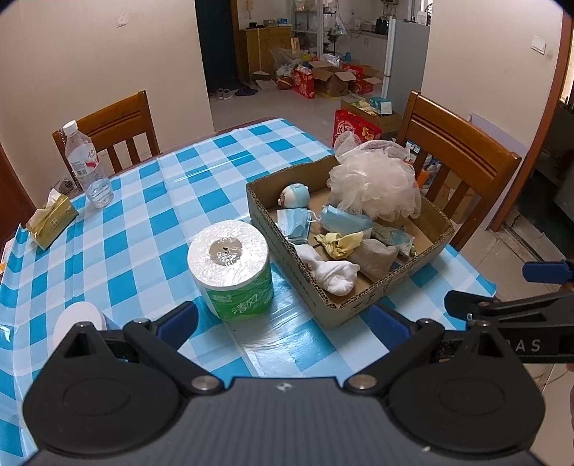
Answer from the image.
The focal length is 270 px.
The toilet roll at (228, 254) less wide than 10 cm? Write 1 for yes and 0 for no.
1

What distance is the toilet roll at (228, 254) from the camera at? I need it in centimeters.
30.1 cm.

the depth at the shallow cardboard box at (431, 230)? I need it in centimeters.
40.7 cm.

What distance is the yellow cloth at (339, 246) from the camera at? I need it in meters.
0.377 m.

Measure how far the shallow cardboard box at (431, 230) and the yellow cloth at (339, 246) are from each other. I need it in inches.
6.9 in.

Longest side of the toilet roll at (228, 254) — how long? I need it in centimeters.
12.3 cm.

